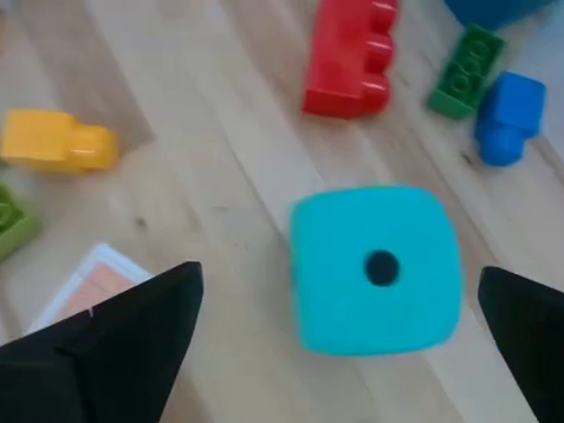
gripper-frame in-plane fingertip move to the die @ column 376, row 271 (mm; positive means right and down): (21, 31)
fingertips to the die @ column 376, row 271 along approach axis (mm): 62
